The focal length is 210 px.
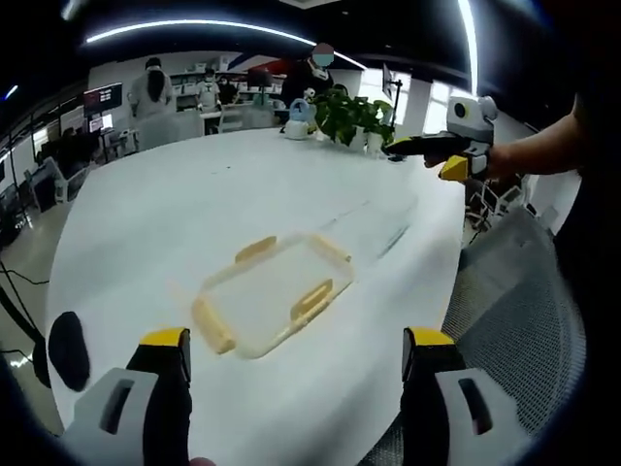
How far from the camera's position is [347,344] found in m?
0.18

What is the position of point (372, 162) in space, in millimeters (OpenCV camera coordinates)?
(267, -288, 758)

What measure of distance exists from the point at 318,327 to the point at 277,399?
0.09 m

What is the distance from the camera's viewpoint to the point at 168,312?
17.7cm

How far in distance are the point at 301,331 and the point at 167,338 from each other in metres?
0.14

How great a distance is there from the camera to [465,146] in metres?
0.23

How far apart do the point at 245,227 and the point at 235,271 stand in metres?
0.09

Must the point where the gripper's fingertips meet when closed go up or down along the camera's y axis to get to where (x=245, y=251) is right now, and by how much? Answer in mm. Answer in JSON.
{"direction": "up", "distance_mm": 31}

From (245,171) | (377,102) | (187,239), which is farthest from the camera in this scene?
(377,102)

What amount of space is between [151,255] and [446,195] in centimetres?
84.3

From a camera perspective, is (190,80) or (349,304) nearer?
(349,304)

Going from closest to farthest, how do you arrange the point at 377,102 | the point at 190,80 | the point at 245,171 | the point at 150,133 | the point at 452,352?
the point at 452,352, the point at 245,171, the point at 377,102, the point at 150,133, the point at 190,80

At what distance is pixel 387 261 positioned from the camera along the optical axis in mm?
291

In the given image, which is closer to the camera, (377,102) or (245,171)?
(245,171)

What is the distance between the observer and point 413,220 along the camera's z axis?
1.338 feet

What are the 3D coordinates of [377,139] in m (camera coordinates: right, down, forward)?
(0.313, -0.410, 0.780)

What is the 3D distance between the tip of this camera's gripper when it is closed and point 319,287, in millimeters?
74

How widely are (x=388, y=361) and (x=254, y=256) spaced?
0.21 meters

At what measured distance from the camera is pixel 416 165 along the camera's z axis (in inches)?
35.91

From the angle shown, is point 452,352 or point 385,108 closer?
point 452,352

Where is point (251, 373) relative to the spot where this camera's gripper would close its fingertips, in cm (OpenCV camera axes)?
(-4.4, 7.1, 2.3)

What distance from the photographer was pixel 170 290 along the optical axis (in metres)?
0.20

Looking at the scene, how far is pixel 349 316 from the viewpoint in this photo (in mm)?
210

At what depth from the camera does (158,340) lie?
7.1 cm

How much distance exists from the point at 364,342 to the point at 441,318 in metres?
0.12

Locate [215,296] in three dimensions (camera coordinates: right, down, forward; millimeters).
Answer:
(-99, 69, 207)

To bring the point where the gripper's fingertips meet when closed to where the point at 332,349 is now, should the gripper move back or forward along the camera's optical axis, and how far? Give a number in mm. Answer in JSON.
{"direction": "forward", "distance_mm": 52}
